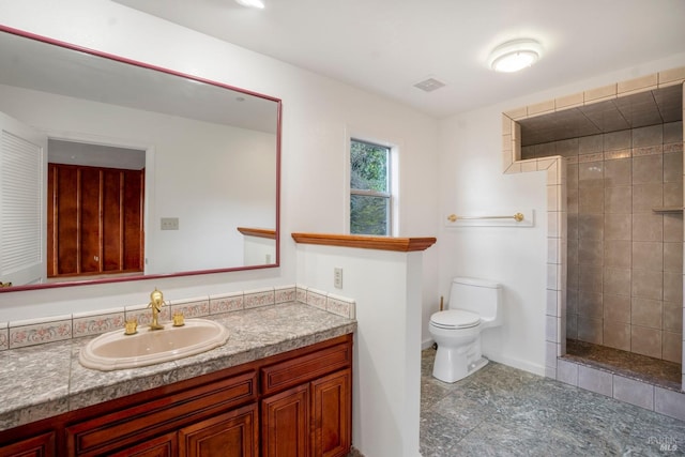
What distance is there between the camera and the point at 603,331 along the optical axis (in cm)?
308

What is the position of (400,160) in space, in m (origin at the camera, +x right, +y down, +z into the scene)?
(0.56, -0.65, 3.12)

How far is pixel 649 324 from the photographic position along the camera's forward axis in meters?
2.83

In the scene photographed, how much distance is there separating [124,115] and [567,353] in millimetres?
3660

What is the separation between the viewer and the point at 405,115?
10.3 ft

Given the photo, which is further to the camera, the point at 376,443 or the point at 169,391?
the point at 376,443

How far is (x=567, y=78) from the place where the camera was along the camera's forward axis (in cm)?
253

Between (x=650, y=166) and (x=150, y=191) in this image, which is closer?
(x=150, y=191)

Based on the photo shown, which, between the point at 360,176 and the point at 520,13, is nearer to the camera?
the point at 520,13

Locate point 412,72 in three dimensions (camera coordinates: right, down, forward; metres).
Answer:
(0.52, -1.16, 2.43)

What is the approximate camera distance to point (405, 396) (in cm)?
161

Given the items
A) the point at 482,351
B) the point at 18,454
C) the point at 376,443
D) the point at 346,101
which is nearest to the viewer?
the point at 18,454

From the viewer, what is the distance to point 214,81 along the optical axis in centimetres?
195

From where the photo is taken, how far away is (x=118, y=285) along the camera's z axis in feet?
5.36

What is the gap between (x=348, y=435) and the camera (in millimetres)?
1779

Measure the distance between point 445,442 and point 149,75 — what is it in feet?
8.68

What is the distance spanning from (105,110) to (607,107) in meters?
3.38

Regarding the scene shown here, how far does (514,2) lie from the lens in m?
1.66

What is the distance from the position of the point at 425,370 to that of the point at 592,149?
263 cm

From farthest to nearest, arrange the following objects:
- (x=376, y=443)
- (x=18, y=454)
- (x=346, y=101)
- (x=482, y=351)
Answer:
(x=482, y=351) > (x=346, y=101) > (x=376, y=443) > (x=18, y=454)

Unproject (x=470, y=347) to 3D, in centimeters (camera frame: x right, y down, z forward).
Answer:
(111, 103, 283)

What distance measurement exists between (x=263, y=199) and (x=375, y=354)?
117cm

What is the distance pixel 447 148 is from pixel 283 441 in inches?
118
